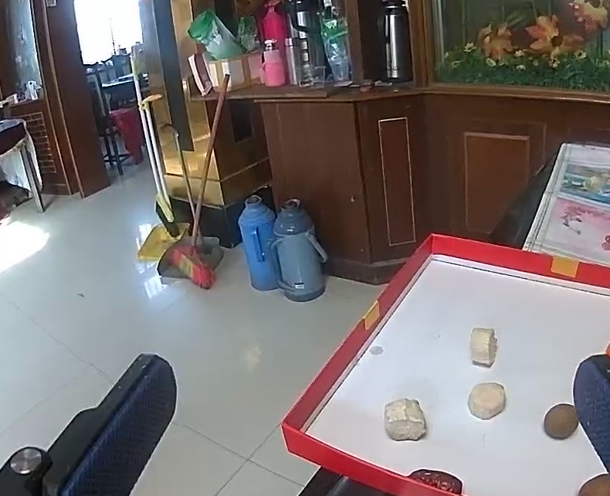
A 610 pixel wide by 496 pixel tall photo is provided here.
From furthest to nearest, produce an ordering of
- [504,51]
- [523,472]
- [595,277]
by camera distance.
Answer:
[504,51] > [595,277] > [523,472]

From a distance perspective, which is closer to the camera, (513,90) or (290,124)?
(513,90)

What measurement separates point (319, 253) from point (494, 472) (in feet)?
5.09

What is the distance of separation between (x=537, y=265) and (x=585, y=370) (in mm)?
347

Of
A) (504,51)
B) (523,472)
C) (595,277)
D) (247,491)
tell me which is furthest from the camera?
(504,51)

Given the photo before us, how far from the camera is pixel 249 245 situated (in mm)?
1868

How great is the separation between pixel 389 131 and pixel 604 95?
0.73 meters

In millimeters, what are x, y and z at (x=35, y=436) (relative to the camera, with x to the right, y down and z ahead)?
(-924, 633, 1326)

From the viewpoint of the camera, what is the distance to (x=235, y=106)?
83.53 inches

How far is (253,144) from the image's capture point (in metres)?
2.27

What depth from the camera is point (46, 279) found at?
2.32m

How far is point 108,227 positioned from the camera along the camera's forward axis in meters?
2.83

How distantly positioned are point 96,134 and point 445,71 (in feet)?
9.61

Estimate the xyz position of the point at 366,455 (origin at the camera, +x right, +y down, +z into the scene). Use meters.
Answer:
(0.035, 0.131, 0.280)

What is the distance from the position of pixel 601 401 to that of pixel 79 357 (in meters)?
1.91

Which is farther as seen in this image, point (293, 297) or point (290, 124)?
point (293, 297)

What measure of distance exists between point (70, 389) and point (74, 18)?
9.254 ft

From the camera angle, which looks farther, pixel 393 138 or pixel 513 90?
pixel 393 138

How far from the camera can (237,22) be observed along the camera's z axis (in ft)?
6.67

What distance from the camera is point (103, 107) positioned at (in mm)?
3577

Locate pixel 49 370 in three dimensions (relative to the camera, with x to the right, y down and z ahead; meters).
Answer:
(-1.010, 0.481, 1.634)

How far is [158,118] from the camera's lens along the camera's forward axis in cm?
224.0

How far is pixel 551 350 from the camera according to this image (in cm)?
33.1
